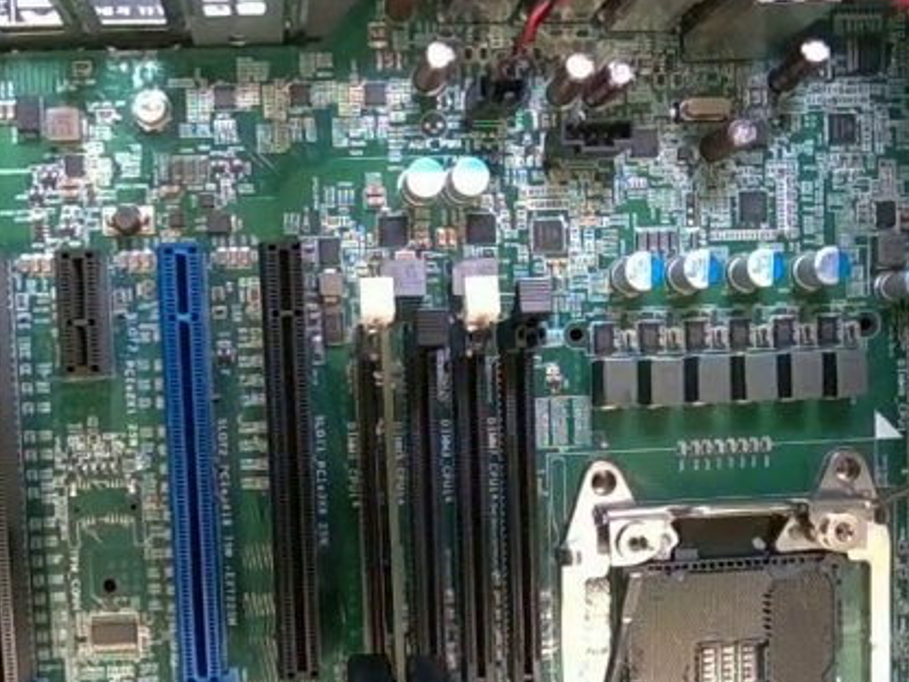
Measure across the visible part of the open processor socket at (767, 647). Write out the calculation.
Physical span ~ 7.7 cm
Opposite edges: (562, 657), (889, 642)
Span in pixels = sqrt((889 - 562)**2 + (657 - 642)**2) = 327 px
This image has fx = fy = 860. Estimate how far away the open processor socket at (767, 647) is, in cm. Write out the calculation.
Distance from the camera = focal length * physical span / span in pixels = 860 * 7.7 / 327 = 20.3 cm
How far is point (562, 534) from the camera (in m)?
0.189
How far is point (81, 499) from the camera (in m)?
0.183
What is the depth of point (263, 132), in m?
0.182
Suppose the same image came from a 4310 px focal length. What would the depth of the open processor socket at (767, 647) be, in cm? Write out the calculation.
Distance from the camera = focal length * physical span / span in pixels = 4310 * 7.7 / 327 = 101.5 cm
